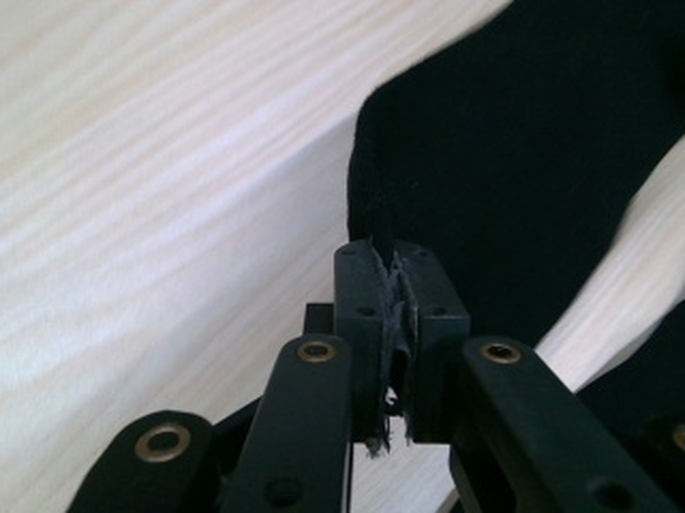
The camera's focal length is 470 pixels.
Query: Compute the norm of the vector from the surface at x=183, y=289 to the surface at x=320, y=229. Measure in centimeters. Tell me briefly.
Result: The distance from the surface at x=183, y=289 to the surface at x=320, y=229 is 5.4 centimeters.
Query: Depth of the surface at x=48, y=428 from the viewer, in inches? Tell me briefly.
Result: The camera sees the surface at x=48, y=428 at a depth of 5.6 inches.
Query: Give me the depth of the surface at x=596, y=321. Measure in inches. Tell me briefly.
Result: From where the picture was taken, the surface at x=596, y=321 is about 7.2 inches away.
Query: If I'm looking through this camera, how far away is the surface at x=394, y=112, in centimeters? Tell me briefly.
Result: The depth of the surface at x=394, y=112 is 20.1 centimeters.
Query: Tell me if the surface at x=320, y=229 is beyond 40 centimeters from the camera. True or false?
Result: false
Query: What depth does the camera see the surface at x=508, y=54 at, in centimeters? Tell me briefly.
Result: Seen from the camera, the surface at x=508, y=54 lies at a depth of 22.1 centimeters.
